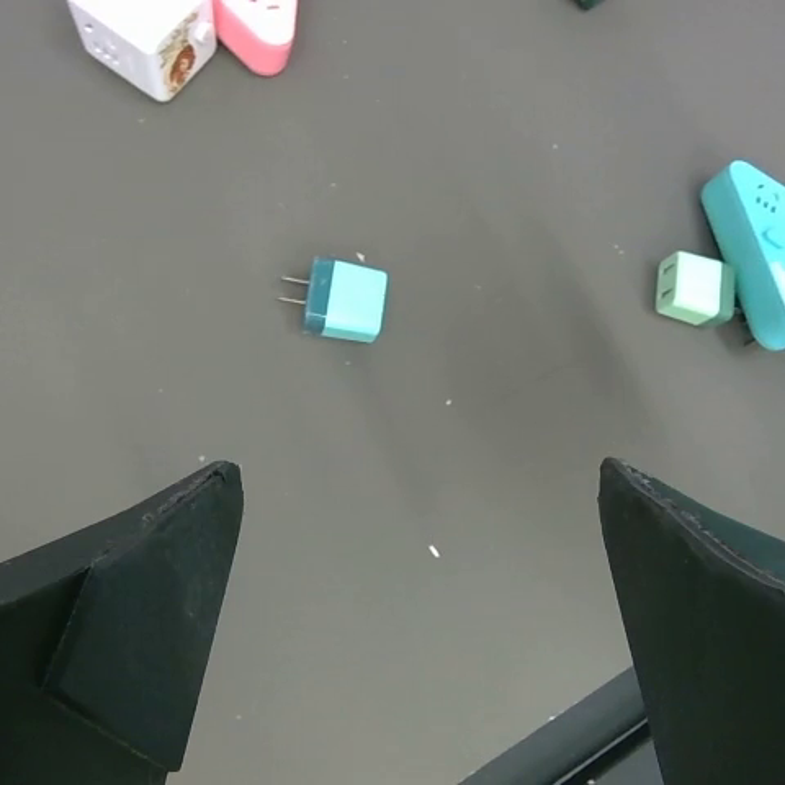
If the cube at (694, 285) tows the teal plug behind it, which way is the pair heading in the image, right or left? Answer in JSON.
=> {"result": "right"}
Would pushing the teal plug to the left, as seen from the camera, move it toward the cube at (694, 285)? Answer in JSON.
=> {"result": "no"}
